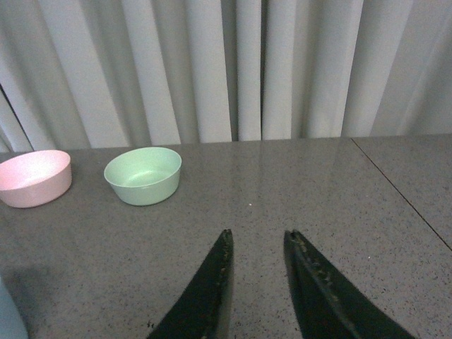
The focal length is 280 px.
Someone wants to drag the pink bowl located at (32, 187) to the green bowl located at (143, 176). Do they drag it right or left in the picture? right
Does the green bowl located at (143, 176) measure less than 0.2 m in width? Write 1 for yes and 0 for no. 1
